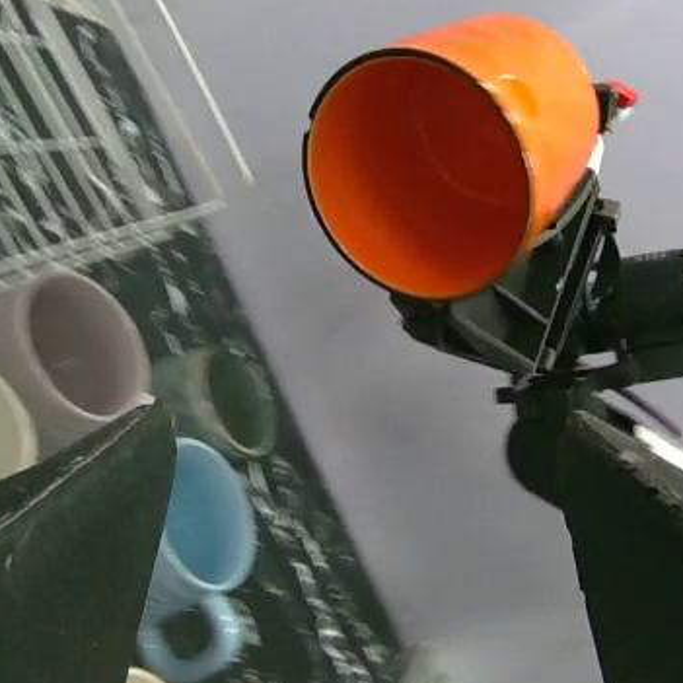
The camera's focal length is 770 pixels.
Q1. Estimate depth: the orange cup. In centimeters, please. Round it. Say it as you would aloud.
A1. thirty centimetres

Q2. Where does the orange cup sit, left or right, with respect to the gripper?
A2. right

